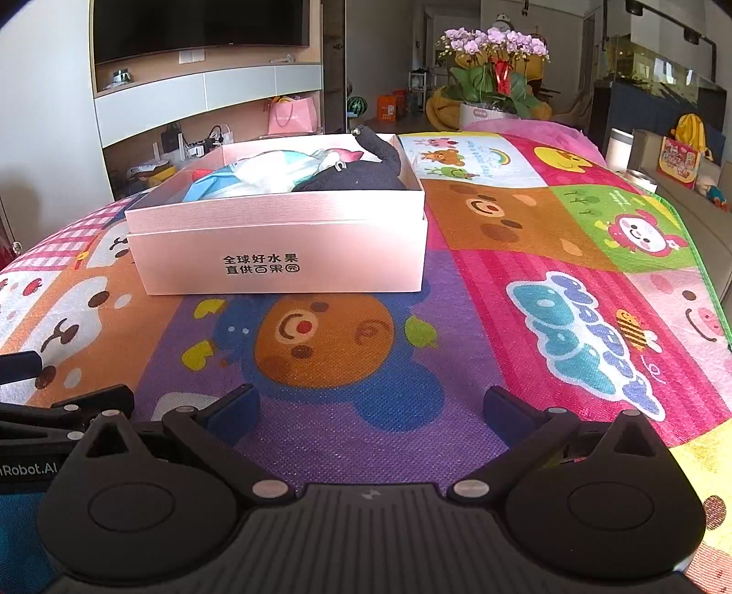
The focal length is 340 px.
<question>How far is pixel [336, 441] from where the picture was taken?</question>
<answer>~5.4 in.</answer>
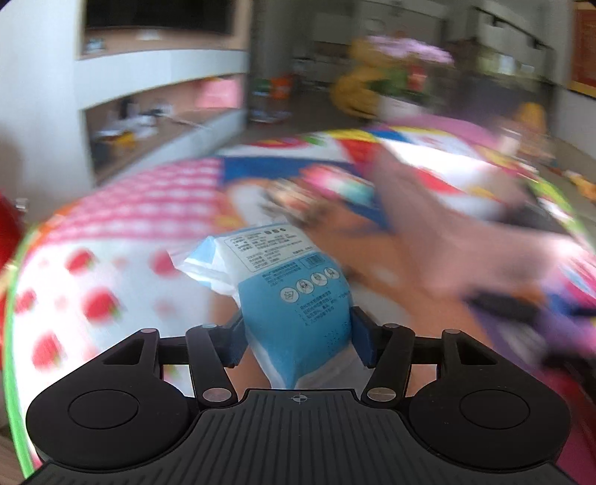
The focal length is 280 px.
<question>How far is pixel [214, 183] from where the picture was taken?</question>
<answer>~12.5 in.</answer>
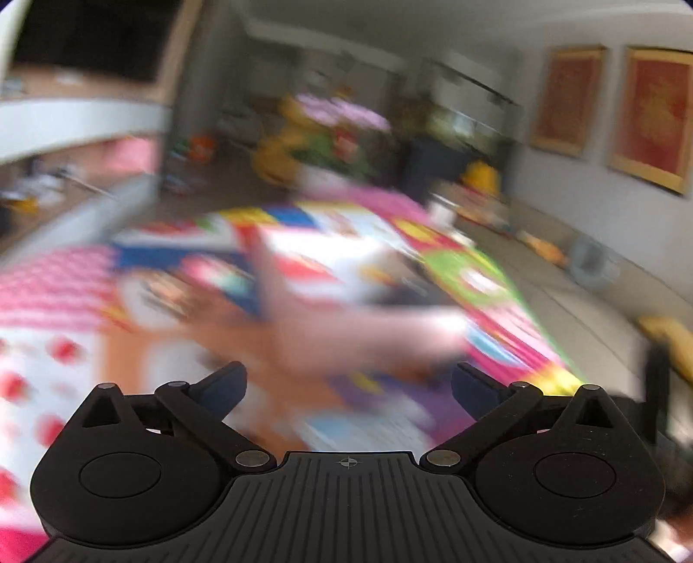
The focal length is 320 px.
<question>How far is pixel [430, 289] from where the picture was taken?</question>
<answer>~14.1 in.</answer>
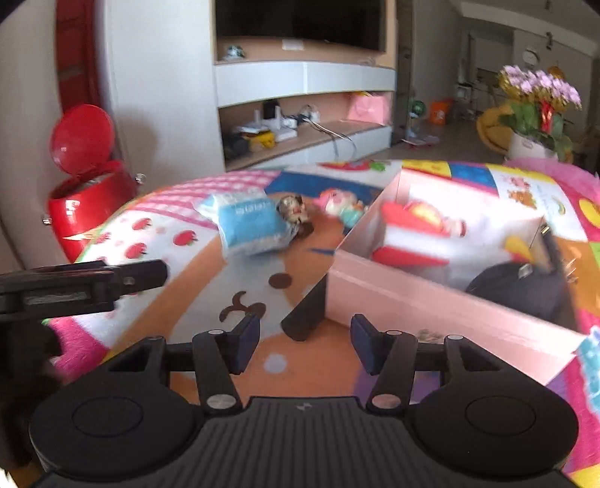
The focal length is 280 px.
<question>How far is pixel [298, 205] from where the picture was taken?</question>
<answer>~13.0 in.</answer>
